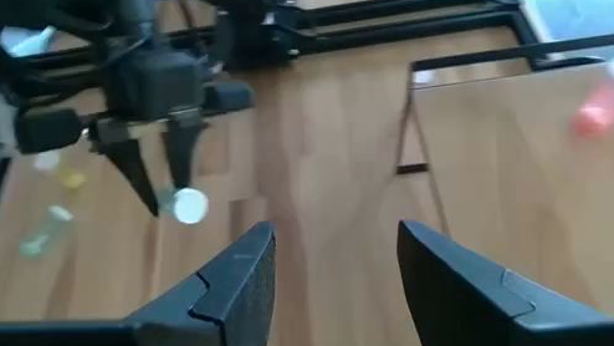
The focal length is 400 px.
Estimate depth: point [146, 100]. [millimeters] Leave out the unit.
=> 286
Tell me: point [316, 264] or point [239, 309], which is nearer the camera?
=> point [239, 309]
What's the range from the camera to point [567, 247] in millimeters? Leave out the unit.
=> 280
